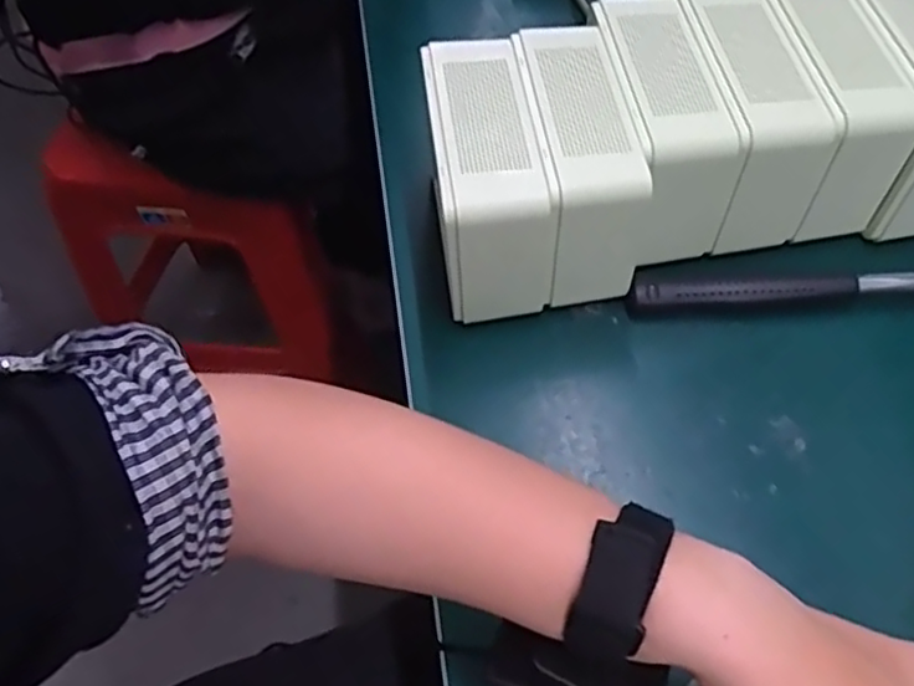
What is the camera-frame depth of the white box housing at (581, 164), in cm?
46.6
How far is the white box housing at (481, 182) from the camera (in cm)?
45.6
